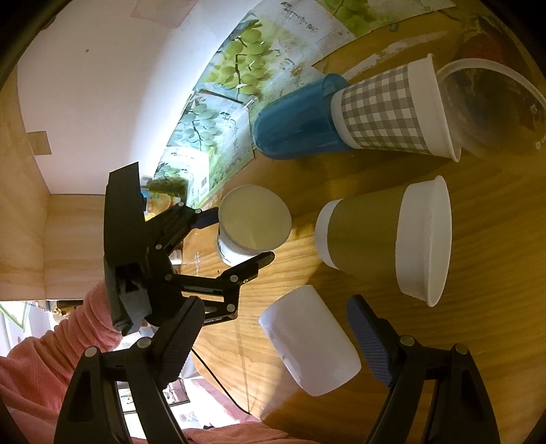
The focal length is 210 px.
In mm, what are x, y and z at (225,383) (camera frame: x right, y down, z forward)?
(-111, 311, 375)

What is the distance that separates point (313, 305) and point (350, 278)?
0.04 metres

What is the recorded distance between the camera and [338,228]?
0.12 meters

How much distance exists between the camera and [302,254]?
22.0cm

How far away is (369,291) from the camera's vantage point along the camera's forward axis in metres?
0.16

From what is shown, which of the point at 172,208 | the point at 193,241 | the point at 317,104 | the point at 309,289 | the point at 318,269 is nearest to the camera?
the point at 317,104

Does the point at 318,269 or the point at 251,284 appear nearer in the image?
the point at 318,269

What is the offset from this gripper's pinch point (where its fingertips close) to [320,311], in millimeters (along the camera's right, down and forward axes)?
(35, 21, 33)

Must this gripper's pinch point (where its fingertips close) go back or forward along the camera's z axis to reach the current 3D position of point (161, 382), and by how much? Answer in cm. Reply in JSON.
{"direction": "back", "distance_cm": 7.1}

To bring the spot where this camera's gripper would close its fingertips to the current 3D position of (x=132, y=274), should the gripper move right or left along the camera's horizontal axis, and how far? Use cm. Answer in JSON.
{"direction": "left", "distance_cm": 8.9}

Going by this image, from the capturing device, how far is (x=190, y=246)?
1.605ft

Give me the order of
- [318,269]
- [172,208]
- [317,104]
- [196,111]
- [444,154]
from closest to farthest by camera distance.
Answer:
[444,154] < [317,104] < [318,269] < [172,208] < [196,111]

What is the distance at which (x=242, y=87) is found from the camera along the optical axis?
260mm

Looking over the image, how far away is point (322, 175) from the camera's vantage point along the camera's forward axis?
0.655 feet

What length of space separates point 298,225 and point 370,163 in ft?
0.33

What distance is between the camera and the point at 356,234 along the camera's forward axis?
0.11 metres

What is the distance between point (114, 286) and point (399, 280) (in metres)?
0.17

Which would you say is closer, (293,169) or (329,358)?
(329,358)

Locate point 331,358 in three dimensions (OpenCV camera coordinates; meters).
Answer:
(0.042, 0.088, 0.138)

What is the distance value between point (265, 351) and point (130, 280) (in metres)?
0.22

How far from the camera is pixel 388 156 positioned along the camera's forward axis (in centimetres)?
14.7

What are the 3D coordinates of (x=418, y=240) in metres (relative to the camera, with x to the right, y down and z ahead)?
(0.062, 0.000, 0.077)

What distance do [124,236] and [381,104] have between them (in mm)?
166

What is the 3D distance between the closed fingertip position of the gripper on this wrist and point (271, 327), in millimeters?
55

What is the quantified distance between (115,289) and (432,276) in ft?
0.59

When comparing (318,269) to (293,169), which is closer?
(318,269)

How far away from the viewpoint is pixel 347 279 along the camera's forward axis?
179 millimetres
